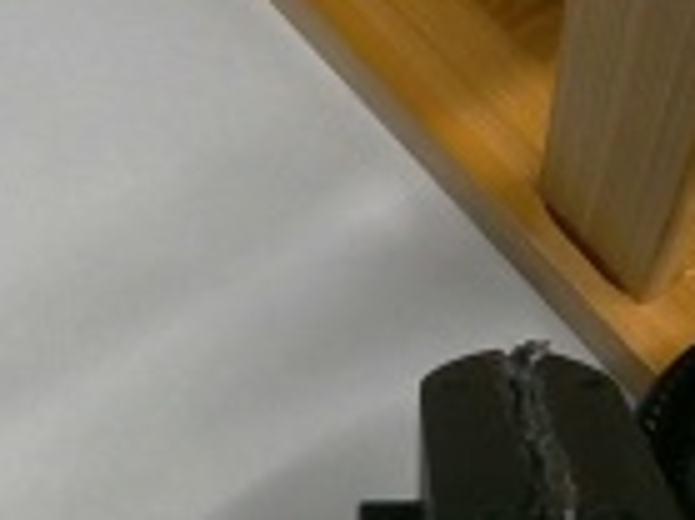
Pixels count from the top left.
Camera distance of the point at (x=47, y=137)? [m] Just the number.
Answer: 0.166
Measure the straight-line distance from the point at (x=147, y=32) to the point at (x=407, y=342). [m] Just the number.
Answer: 0.068
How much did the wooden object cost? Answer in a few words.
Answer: Can't tell from the photo.
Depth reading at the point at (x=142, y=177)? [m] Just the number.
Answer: 0.161
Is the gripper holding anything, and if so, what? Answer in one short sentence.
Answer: The gripper doesn't appear to be holding anything.
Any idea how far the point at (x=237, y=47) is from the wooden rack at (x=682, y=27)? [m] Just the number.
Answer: 0.085
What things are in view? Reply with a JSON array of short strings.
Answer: ["wooden base with an upright post", "pale grey surface", "black gripper fingers"]
